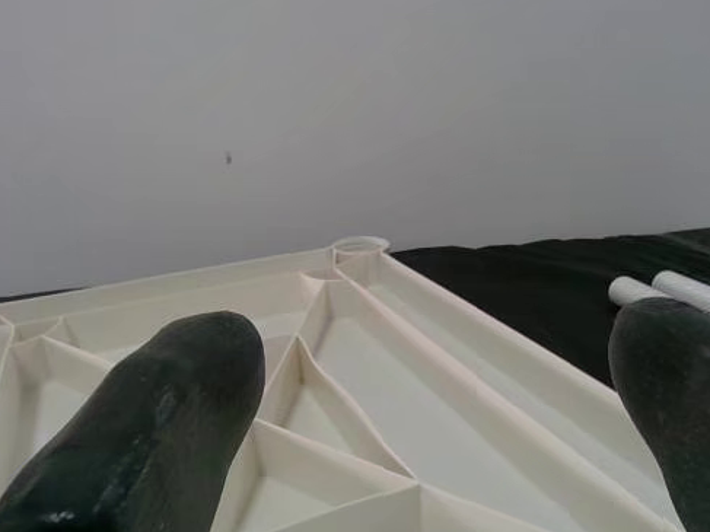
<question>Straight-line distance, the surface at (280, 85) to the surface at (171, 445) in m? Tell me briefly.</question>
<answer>Estimated: 0.505 m.</answer>
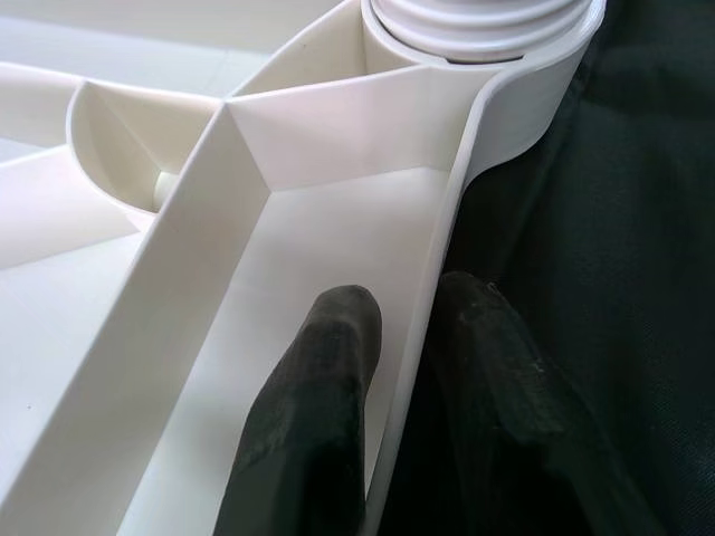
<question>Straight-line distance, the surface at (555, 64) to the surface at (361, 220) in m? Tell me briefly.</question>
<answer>Estimated: 0.066 m.</answer>
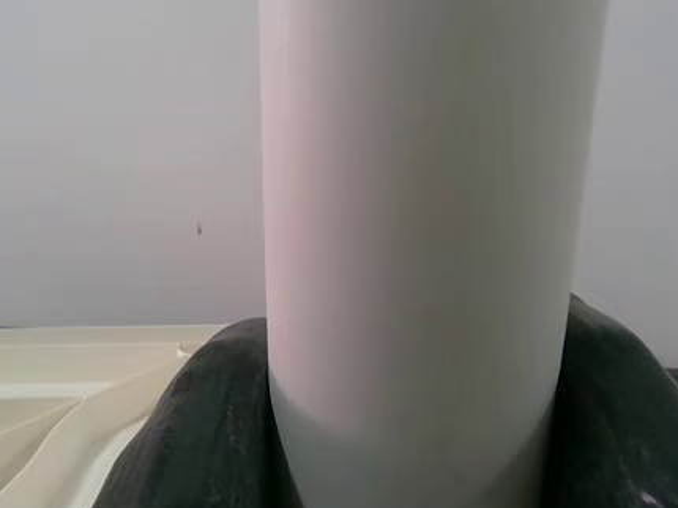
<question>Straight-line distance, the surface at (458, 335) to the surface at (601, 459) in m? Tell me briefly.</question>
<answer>Estimated: 0.018 m.</answer>
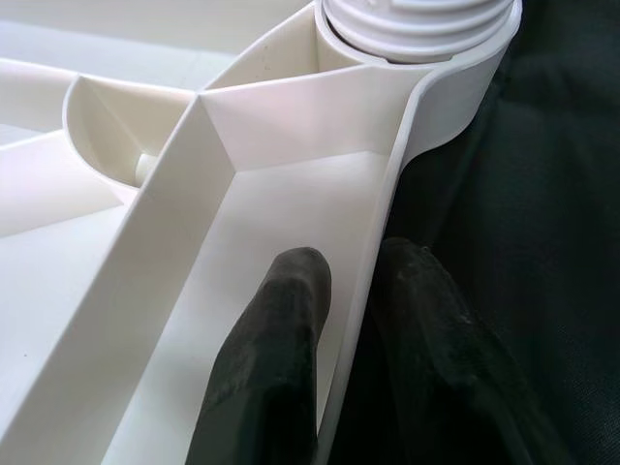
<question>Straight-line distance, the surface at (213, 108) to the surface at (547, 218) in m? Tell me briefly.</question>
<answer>Estimated: 0.116 m.</answer>
